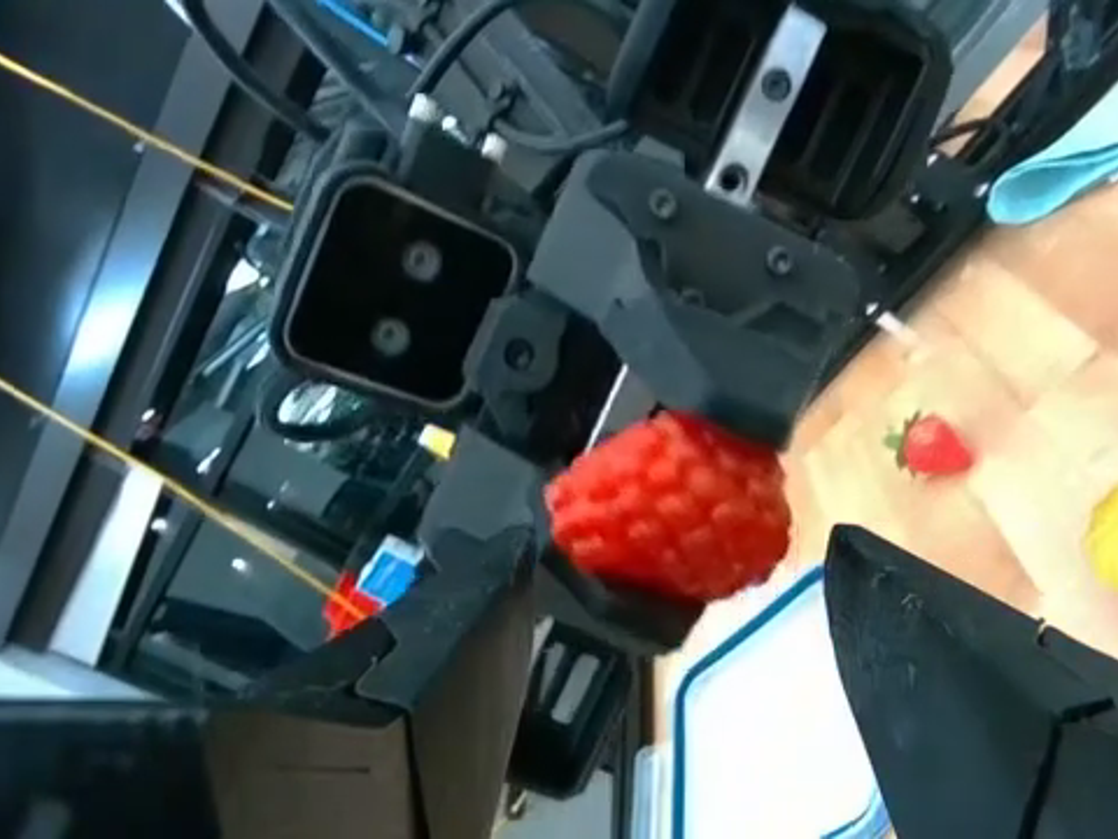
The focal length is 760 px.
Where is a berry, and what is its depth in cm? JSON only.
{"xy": [669, 511], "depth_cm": 8.3}
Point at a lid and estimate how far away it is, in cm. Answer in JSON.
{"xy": [774, 777], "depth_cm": 40.6}
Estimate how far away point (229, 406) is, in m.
3.697
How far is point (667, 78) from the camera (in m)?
0.156
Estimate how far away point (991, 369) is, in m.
0.445
